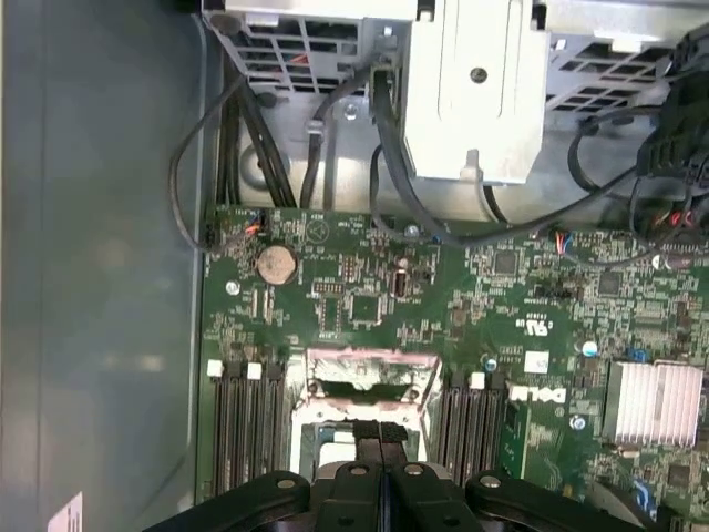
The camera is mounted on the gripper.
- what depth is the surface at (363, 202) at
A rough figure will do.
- The distance from the camera to the surface at (363, 202) comes out to 0.25 metres.
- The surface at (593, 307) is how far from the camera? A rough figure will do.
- The image puts the surface at (593, 307) at a depth of 0.24 metres.
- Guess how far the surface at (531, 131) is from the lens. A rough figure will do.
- From the viewpoint of this photo, the surface at (531, 131) is 0.15 metres away.
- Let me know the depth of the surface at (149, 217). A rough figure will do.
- In this image, the depth of the surface at (149, 217) is roughly 0.18 metres.
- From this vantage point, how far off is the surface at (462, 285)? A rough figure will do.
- The surface at (462, 285) lies at roughly 0.24 metres from the camera.
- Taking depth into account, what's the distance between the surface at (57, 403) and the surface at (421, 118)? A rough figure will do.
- Between the surface at (57, 403) and the surface at (421, 118), the distance is 0.15 metres.
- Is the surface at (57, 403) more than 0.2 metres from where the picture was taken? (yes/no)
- no
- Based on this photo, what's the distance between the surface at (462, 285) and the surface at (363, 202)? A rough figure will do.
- A straight line from the surface at (462, 285) to the surface at (363, 202) would be 0.07 metres long.
